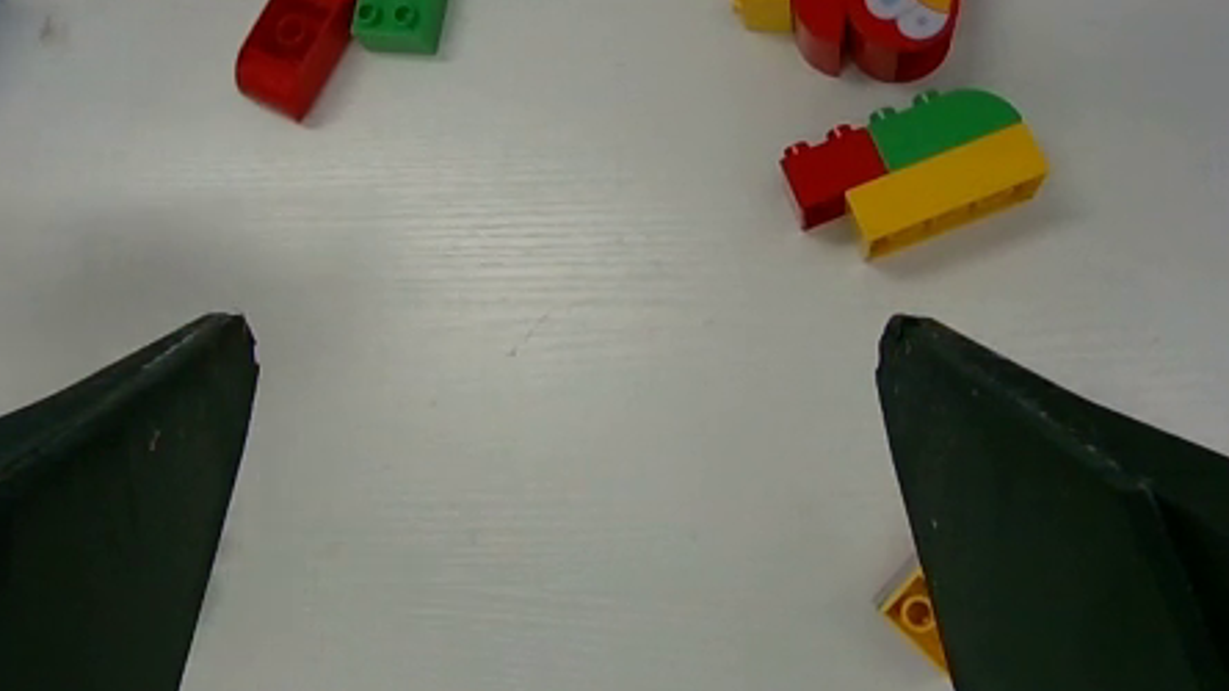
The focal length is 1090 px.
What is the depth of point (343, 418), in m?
0.415
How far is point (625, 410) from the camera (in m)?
0.392
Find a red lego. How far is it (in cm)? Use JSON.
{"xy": [296, 45], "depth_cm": 44.5}
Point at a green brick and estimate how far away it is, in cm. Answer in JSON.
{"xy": [399, 12], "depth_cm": 44.0}
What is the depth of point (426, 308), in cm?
42.1
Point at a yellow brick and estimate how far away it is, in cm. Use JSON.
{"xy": [910, 205], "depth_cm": 35.9}
